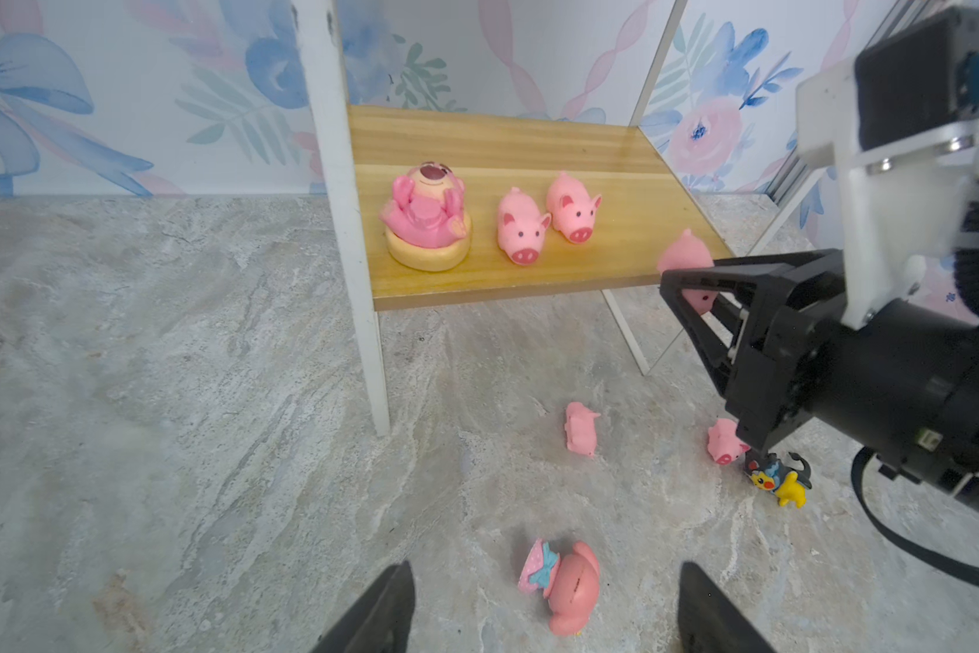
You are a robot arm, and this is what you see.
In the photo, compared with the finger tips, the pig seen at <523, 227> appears higher.
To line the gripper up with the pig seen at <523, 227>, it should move 0.5 inches left and 1.8 inches up.
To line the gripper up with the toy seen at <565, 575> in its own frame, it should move 0.6 inches right and 6.8 inches down.
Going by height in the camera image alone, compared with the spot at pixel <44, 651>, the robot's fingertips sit higher.
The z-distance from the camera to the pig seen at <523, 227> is 9.6 inches.
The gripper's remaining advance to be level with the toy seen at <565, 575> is 4.9 inches.
